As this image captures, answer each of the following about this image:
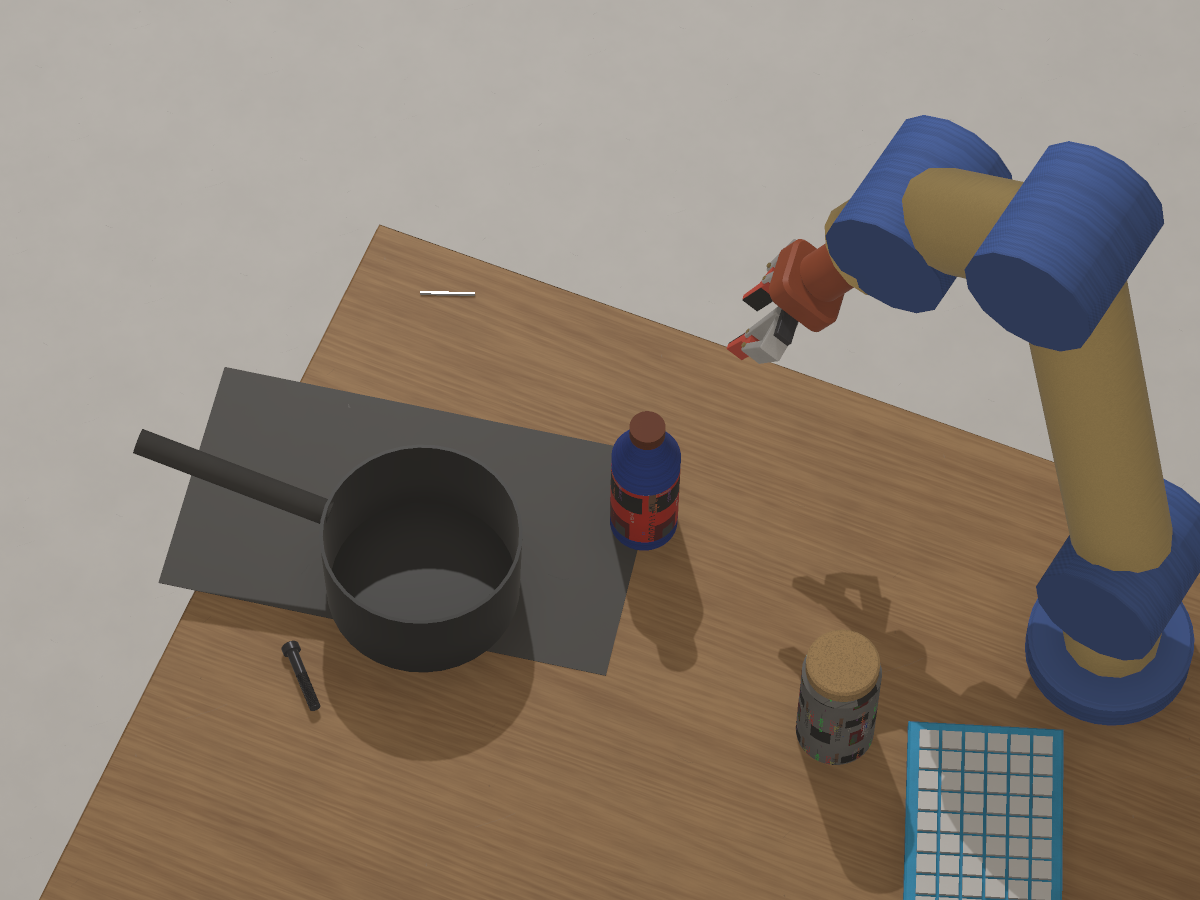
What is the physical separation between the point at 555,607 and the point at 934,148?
56.2 cm

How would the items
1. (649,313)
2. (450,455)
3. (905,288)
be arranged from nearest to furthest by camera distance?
(905,288) → (450,455) → (649,313)

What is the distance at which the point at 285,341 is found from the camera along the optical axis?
500.7 centimetres

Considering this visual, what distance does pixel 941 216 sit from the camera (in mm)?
3700

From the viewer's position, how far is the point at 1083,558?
12.726 feet

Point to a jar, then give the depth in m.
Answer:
(838,697), 3.904 m

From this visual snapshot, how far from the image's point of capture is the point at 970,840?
396.3 centimetres

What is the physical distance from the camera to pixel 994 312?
361.4 centimetres

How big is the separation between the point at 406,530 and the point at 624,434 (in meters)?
0.223

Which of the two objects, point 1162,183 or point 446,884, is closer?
point 446,884

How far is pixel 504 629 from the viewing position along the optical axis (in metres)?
4.066

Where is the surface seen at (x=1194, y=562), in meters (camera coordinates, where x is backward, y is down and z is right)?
(-3.906, 0.092, 0.484)

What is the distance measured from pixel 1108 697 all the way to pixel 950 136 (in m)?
0.524

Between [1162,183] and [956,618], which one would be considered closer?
[956,618]

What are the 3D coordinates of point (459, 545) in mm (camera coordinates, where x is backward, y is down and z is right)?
(-4106, 82, -120)

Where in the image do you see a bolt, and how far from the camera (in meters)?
(301, 673), 4.036 meters

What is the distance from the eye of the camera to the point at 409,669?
159.33 inches

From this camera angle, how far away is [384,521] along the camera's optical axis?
162.08 inches

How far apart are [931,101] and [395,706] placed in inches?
54.23
